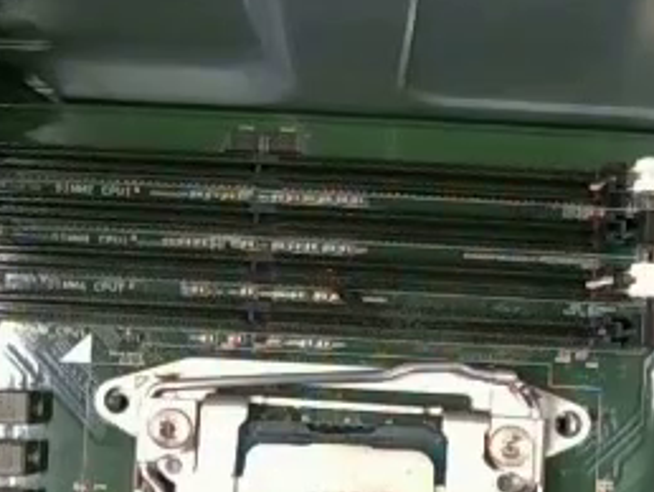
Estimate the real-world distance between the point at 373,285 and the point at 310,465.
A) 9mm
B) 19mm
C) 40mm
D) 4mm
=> C
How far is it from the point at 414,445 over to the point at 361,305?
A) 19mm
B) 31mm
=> B
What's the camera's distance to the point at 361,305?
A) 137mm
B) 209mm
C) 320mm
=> B
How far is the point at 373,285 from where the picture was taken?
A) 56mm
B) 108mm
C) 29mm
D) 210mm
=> D
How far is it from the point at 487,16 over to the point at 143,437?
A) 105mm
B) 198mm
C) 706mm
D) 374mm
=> A
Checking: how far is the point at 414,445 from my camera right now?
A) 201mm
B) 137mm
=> A
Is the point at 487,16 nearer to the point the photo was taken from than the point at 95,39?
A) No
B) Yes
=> B
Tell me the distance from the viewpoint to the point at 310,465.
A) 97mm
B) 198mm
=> B
